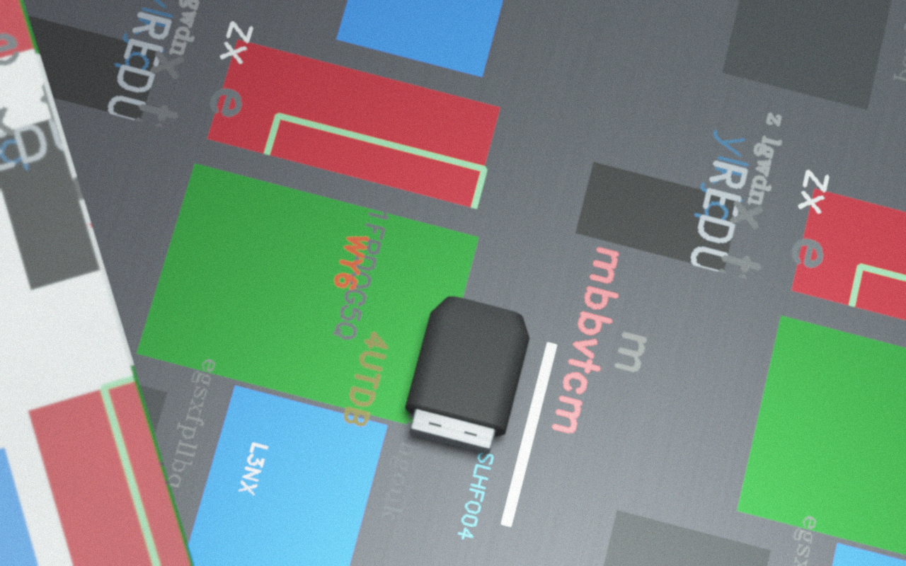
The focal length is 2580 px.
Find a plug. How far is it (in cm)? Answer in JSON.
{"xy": [467, 373], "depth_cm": 77.5}
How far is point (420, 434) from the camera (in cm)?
77.6
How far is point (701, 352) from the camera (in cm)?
79.5
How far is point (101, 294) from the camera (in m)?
0.473
